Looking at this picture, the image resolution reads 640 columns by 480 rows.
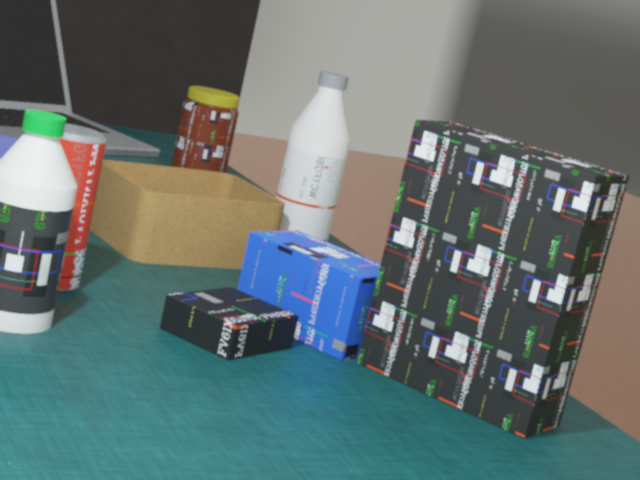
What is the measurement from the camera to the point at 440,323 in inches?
40.90

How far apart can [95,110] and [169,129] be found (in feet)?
0.547

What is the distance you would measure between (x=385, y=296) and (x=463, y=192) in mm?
111

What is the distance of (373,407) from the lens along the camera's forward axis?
3.253 feet

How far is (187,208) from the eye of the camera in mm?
1251

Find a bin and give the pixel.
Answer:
(179,217)

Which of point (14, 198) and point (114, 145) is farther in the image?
point (114, 145)

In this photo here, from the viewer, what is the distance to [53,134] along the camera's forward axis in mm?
961

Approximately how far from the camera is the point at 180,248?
4.135ft

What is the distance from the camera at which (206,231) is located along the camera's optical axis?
4.166 ft

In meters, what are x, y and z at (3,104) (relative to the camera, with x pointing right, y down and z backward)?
(-0.438, -0.187, -1.829)

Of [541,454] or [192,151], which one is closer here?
[541,454]

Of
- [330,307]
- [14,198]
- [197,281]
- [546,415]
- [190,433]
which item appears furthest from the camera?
[197,281]

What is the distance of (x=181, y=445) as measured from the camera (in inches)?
32.99

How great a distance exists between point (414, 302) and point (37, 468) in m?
0.387

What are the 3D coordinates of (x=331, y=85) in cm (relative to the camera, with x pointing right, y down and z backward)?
(1.2, -15.6, -133.4)

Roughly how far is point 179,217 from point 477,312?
1.155 feet

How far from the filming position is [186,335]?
1044 millimetres
